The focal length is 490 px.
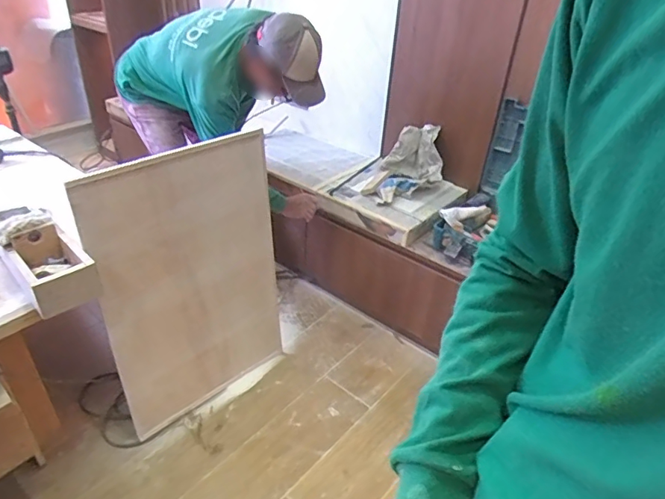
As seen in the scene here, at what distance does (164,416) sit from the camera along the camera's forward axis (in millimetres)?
1514

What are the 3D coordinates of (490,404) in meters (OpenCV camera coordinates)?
(0.120, 0.118, 0.384)

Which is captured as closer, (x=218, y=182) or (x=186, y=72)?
(x=218, y=182)

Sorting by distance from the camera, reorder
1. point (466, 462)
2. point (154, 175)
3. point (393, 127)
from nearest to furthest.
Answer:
1. point (466, 462)
2. point (154, 175)
3. point (393, 127)

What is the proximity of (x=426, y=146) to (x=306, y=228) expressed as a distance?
1.899 feet

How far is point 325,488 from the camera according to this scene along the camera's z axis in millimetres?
1368

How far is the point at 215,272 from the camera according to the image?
4.899 feet

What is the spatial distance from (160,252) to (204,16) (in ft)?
2.779

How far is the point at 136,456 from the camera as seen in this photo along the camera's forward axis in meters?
1.441

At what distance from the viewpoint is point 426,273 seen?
1722mm

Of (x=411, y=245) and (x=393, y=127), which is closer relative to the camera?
(x=411, y=245)

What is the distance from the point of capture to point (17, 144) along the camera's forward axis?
1.885 m

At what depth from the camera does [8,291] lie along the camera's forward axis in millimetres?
1194

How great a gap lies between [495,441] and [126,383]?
1267 millimetres

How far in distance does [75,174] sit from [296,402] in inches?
53.20

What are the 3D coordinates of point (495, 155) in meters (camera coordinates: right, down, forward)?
(0.590, -0.342, 1.841)

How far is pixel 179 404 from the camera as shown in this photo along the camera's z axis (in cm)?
154.7

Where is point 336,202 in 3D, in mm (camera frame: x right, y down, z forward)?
(15, -176, 1864)

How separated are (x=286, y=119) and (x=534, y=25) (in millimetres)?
1227

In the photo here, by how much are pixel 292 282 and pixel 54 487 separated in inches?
45.48

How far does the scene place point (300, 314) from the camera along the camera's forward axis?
6.691 feet

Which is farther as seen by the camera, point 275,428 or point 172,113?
point 172,113

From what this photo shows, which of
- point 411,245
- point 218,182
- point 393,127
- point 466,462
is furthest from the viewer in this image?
point 393,127
